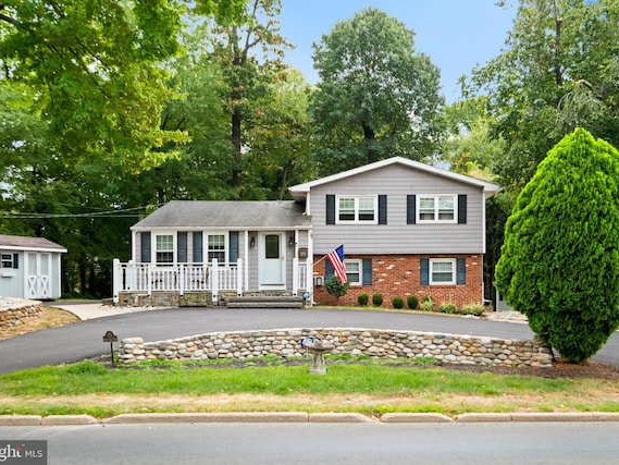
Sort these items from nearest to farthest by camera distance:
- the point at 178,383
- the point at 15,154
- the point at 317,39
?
1. the point at 178,383
2. the point at 15,154
3. the point at 317,39

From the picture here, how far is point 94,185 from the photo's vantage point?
27754 mm

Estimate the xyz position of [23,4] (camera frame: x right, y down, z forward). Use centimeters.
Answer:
(-557, -443, 931)

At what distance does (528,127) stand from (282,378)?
17144 mm

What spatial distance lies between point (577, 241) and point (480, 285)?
1145 centimetres

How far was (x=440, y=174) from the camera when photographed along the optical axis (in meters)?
19.4

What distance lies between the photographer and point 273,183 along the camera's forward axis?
3341 cm

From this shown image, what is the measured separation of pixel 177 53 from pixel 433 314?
11.5 metres

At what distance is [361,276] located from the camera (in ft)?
63.7

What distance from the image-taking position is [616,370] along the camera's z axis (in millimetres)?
8656

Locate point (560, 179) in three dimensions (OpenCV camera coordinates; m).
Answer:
(4.59, -0.97, 8.52)

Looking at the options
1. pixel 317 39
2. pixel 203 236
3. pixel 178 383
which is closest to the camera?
pixel 178 383

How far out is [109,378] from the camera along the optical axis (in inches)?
302

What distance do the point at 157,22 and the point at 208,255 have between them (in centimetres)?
1050

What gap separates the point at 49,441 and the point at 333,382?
12.7 feet

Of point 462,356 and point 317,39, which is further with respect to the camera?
point 317,39

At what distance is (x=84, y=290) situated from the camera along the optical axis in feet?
107

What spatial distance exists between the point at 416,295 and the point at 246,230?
7.35 meters

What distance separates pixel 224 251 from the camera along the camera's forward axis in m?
18.7

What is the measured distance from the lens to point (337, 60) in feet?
103

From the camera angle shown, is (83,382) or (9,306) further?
(9,306)

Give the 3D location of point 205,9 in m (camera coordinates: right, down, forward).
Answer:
(-2.24, -4.80, 10.21)

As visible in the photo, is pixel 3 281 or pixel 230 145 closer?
pixel 3 281
